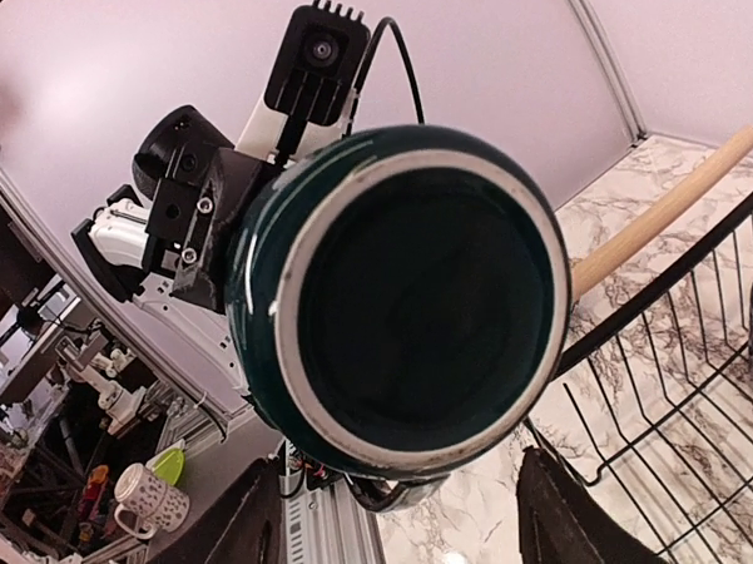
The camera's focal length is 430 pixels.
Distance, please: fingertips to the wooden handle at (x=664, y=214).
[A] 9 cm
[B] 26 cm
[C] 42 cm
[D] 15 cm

B

